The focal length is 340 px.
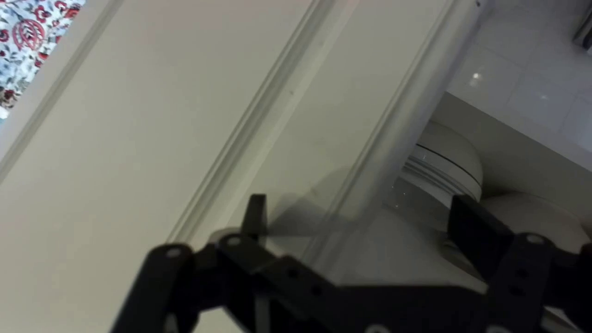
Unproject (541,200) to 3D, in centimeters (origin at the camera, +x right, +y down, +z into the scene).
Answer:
(34.9, 4.8, 48.5)

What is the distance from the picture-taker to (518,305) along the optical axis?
0.254ft

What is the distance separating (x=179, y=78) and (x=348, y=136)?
0.333ft

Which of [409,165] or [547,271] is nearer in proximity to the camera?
[547,271]

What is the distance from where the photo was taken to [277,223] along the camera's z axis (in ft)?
0.522

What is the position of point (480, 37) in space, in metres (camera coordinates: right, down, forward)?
(0.368, -0.261, 0.682)

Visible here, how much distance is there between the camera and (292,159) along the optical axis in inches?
6.47

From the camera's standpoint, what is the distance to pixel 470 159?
433mm

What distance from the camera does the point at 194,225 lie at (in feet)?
0.566

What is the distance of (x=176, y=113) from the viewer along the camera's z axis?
18.6 cm

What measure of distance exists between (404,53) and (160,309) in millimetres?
146

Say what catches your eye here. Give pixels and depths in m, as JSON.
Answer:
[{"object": "white panelled cabinet door", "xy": [185, 115], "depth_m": 0.185}]

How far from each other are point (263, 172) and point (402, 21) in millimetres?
100

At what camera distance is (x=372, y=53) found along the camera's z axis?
165 mm

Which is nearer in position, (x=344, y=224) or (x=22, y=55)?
(x=344, y=224)

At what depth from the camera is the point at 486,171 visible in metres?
0.506

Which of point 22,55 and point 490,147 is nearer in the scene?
point 490,147
